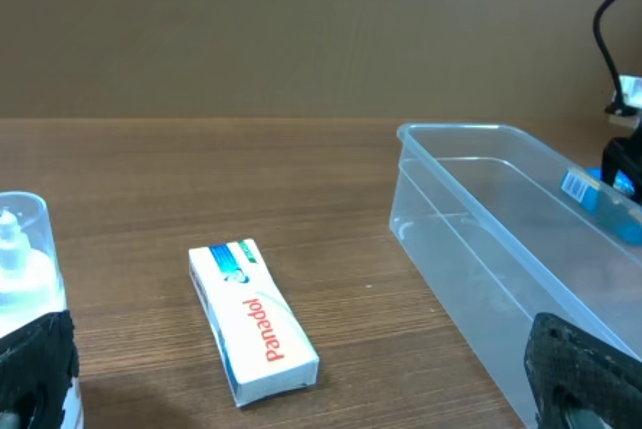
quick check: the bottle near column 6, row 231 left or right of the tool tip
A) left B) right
A
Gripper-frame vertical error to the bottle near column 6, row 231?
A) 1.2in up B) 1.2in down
B
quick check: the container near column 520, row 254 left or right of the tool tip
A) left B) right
B
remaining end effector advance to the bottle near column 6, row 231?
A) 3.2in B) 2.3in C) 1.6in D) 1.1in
A
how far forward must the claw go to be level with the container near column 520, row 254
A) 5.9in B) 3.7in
A
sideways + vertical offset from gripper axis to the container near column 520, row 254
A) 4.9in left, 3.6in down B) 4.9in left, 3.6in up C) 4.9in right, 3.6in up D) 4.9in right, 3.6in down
D
